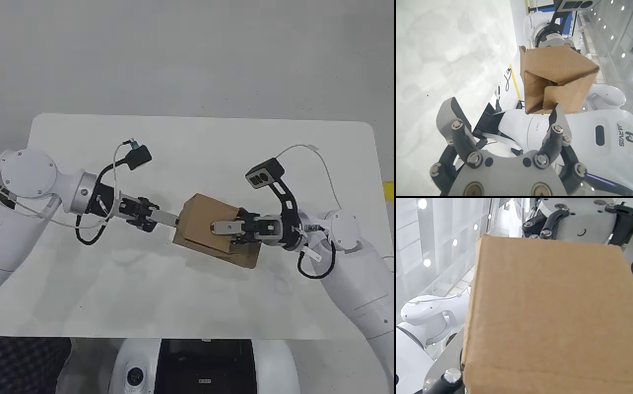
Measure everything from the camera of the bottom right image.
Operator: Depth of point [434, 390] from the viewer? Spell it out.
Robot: sixty-seven millimetres
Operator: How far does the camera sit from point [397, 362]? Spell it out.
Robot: two hundred eighty-nine millimetres
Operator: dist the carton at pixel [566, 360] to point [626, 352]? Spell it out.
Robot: twenty-three millimetres
